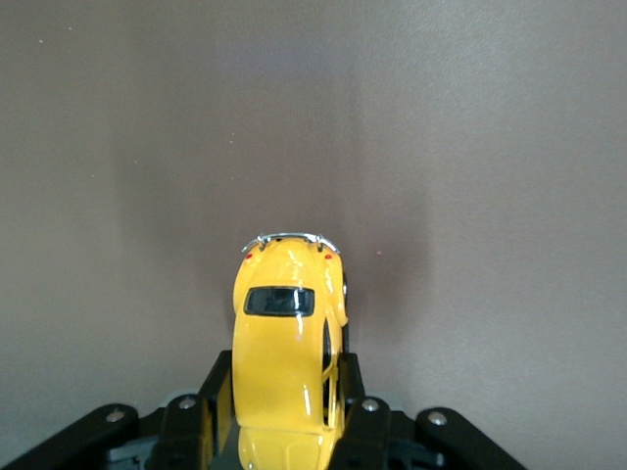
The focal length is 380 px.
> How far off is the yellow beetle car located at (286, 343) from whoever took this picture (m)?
0.14m
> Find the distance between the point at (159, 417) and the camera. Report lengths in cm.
12cm
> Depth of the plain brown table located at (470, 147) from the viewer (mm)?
156mm
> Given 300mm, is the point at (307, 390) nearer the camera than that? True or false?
true
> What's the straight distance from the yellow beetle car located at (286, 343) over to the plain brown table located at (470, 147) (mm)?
108mm
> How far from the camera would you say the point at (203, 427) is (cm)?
11cm
